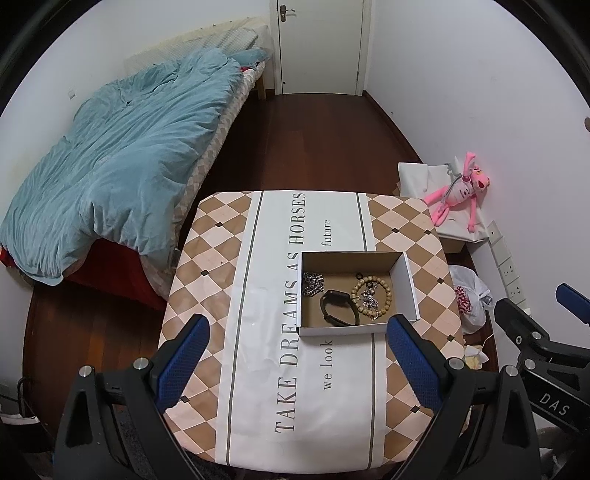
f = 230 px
distance from camera to point (250, 169) (centimeters): 126.8
viewer distance to point (145, 139) (centimeters): 45.0
point (192, 244) depth estimate (centimeters): 45.0
depth order point (306, 127) vs point (194, 156) - farther: point (306, 127)
depth to point (389, 144) (centimeters): 142.9
range to point (379, 281) (centimeters): 39.2
